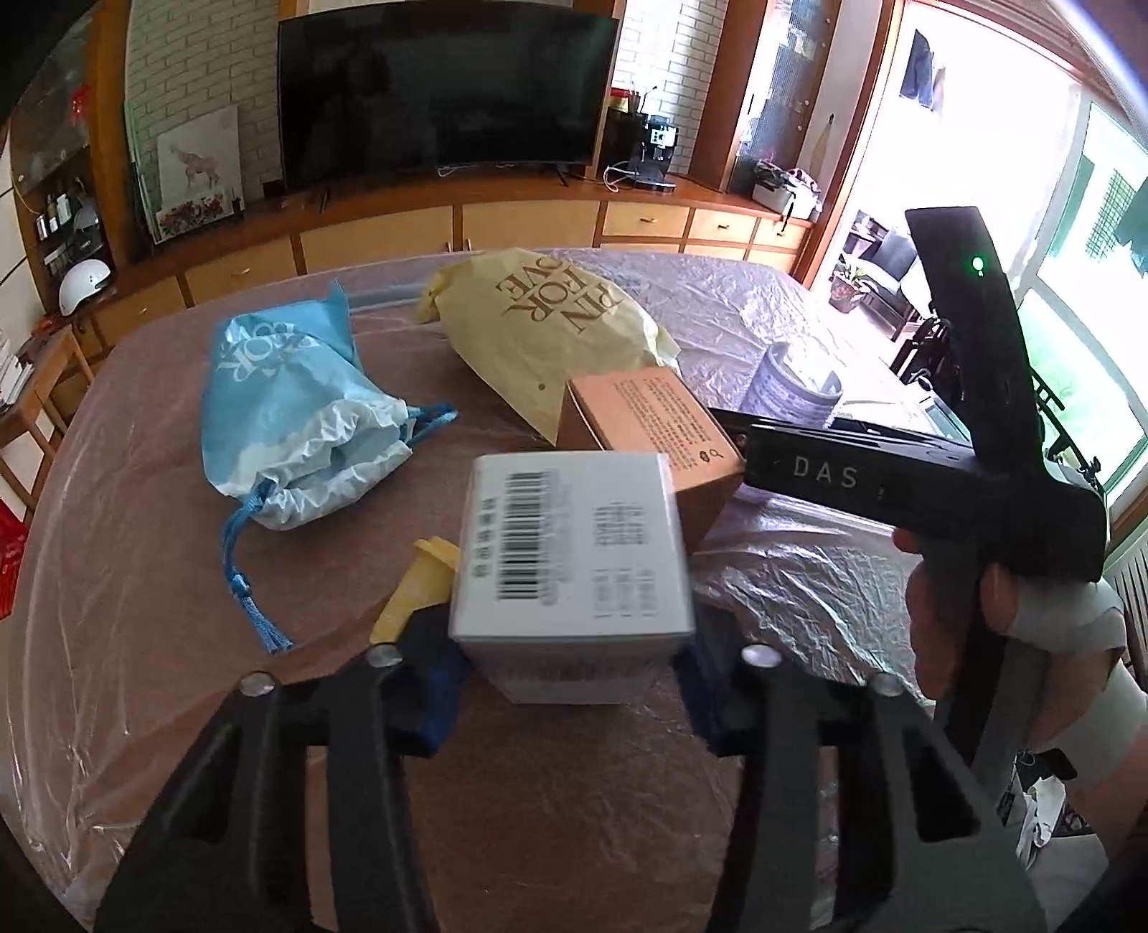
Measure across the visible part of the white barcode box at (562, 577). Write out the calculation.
Actual size ≈ 4.5 cm
Edges: (458, 577), (687, 577)
Size in the image = 687 - 458 = 229 px
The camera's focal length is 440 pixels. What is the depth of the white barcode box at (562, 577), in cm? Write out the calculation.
Distance from the camera = focal length · actual size / size in the image = 440 · 4.5 / 229 = 8.6 cm
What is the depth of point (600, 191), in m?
1.508
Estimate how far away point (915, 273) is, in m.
2.009
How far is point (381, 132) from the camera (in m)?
1.131
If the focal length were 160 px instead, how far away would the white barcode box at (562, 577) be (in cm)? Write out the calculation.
Distance from the camera = focal length · actual size / size in the image = 160 · 4.5 / 229 = 3.1 cm
